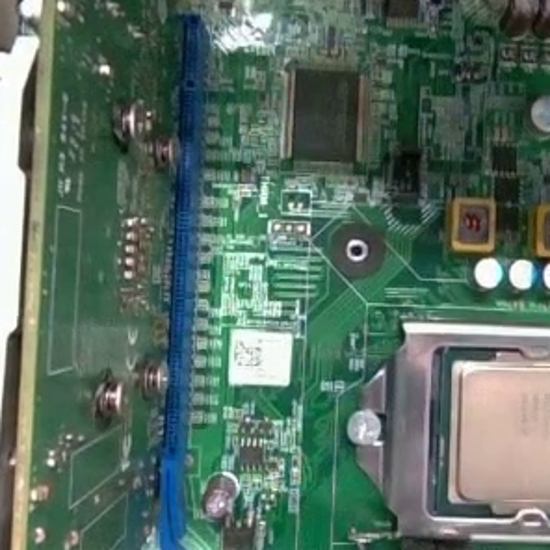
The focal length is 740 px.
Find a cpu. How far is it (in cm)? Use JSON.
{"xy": [530, 437], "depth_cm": 15.6}
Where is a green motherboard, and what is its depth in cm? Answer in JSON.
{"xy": [348, 350], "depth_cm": 15.9}
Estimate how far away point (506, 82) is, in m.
0.164
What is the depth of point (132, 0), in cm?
11.3
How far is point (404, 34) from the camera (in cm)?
16.3
